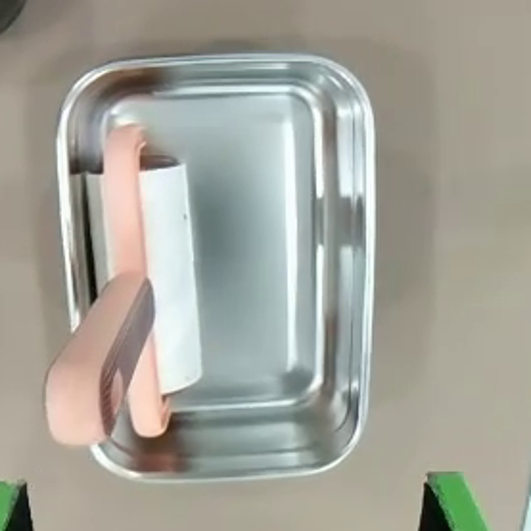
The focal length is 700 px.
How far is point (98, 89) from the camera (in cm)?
27.8
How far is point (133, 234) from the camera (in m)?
0.274
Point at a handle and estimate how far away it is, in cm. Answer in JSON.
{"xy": [89, 378], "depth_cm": 18.0}
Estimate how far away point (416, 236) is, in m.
0.343
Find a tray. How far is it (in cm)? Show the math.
Position in the image: (271, 133)
Edges: (213, 57), (224, 478)
Apparent size = sqrt((224 - 213)^2 + (478 - 57)^2) = 421 px
Real size ≈ 18.4 cm
Distance = focal length * real size / apparent size = 700 * 18.4 / 421 = 30.6 cm
